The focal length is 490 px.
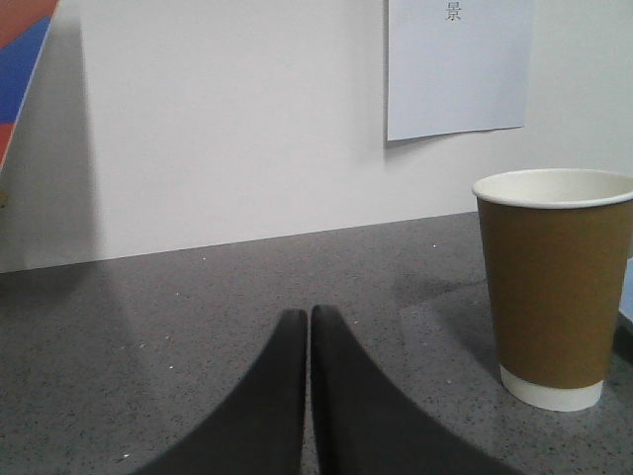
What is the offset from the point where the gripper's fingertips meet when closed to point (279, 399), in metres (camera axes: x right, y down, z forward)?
(-0.004, -0.002, -0.044)

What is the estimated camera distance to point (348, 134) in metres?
0.663

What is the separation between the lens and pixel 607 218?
0.248 m

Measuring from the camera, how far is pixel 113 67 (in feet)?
2.022

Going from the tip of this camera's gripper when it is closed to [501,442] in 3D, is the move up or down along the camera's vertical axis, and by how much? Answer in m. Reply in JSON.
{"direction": "down", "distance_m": 0.090}

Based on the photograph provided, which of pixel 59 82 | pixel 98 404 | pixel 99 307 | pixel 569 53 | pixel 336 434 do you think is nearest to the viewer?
pixel 336 434

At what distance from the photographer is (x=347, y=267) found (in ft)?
1.756

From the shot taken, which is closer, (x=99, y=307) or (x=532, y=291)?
(x=532, y=291)

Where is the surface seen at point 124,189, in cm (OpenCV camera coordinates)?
(-24.3, -3.6, 65.7)

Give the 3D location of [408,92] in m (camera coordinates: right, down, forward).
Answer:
(0.136, -0.163, 0.640)

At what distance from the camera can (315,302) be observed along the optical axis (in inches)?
17.98

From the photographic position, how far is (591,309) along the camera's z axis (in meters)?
0.267

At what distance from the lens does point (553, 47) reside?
0.657m

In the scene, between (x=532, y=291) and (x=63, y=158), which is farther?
(x=63, y=158)

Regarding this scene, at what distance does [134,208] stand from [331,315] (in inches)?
23.82

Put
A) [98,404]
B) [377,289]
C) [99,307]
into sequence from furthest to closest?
[99,307]
[377,289]
[98,404]

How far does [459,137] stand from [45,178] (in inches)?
21.91

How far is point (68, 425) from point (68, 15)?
486mm

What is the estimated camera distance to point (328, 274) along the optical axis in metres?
0.522

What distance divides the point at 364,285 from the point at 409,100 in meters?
0.283

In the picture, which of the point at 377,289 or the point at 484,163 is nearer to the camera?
the point at 377,289

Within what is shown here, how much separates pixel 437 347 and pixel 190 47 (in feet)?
1.548

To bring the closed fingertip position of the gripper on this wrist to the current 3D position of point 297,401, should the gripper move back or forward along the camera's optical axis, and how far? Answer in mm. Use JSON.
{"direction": "back", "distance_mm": 44}

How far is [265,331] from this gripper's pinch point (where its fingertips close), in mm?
298

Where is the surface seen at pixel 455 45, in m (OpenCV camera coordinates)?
(0.195, -0.223, 0.636)

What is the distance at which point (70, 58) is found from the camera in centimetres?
60.9

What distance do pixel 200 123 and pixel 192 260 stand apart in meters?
0.183
